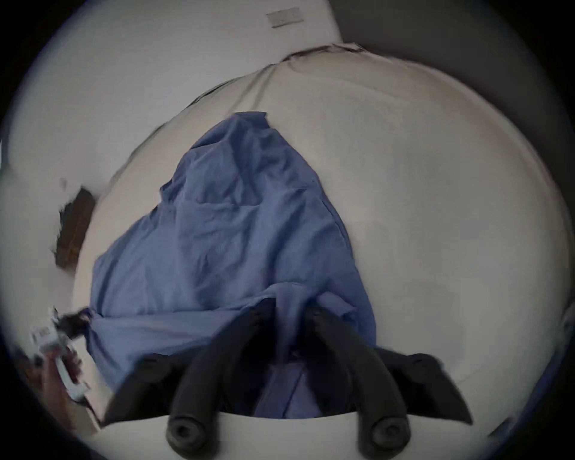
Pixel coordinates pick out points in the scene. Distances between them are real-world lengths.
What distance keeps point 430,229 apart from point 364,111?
187 millimetres

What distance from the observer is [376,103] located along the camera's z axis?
0.191 metres

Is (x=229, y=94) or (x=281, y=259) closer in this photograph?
(x=281, y=259)

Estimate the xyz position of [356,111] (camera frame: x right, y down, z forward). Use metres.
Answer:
(0.098, -0.168, 0.191)

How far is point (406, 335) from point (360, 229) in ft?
0.290

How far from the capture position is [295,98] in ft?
0.837

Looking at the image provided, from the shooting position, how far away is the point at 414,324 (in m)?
0.085

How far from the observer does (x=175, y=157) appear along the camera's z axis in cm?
30.1

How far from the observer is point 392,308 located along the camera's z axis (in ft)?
0.313

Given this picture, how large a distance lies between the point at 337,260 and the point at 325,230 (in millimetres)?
24

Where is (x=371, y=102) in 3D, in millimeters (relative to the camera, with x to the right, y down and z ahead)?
(131, -198, 194)

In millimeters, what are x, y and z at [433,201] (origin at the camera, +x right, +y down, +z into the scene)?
(130, -26, 114)

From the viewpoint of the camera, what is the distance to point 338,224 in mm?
131

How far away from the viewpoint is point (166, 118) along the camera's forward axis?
70.9 centimetres

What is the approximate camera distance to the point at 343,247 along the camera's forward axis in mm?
121

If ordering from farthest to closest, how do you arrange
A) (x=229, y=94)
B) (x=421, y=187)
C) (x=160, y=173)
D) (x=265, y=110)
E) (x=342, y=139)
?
(x=229, y=94), (x=160, y=173), (x=265, y=110), (x=342, y=139), (x=421, y=187)

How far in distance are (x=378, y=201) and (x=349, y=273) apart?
6.7cm

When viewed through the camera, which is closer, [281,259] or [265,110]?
[281,259]

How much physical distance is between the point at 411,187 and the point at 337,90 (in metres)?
0.245

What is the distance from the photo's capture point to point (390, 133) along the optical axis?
15.8 cm

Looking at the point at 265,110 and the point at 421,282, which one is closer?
the point at 421,282

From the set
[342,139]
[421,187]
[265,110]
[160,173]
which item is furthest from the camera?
[160,173]

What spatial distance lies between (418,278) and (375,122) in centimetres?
19.0
